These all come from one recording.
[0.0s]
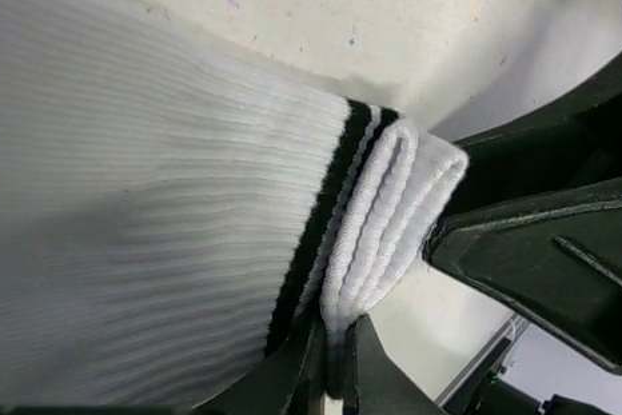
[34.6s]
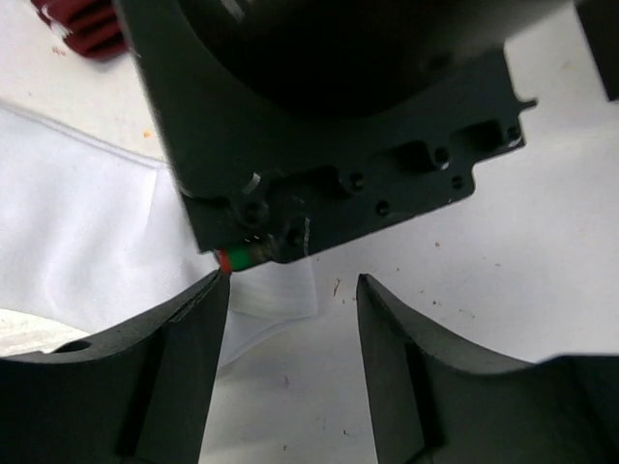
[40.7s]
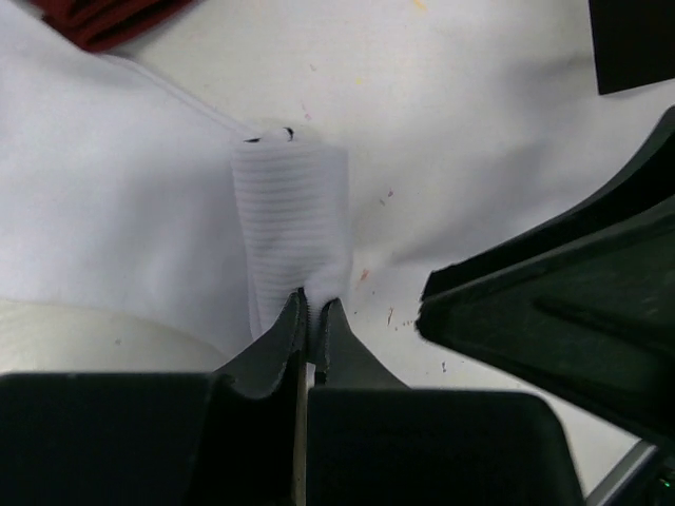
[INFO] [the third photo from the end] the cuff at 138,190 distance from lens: 8.5 cm
